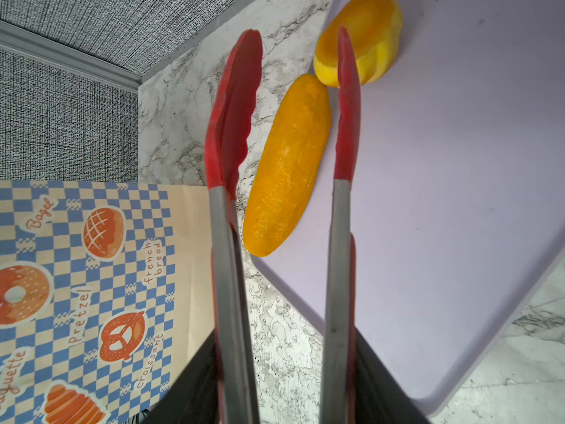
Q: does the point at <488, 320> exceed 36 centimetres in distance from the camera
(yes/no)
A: No
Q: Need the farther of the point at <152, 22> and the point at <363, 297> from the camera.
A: The point at <152, 22>, by depth.
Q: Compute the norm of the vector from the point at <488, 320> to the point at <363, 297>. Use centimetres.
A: My estimate is 10.3 centimetres.
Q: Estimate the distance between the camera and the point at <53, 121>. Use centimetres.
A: 57.1 centimetres or so.
